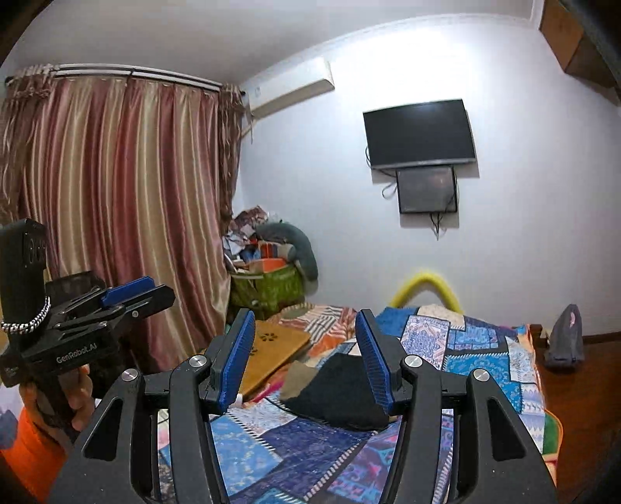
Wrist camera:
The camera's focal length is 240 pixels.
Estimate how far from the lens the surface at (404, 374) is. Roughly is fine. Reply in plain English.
The depth of the surface at (404, 374) is 0.07 m.
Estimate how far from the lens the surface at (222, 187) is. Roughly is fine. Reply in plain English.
The depth of the surface at (222, 187) is 2.02 m.
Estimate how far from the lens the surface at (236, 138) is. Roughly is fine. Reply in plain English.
The depth of the surface at (236, 138) is 2.06 m.
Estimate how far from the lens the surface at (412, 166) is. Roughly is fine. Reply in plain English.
The depth of the surface at (412, 166) is 1.35 m.
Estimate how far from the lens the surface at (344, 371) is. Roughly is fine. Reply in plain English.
The depth of the surface at (344, 371) is 0.59 m.
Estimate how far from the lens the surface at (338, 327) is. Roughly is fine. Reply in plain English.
The depth of the surface at (338, 327) is 1.13 m.
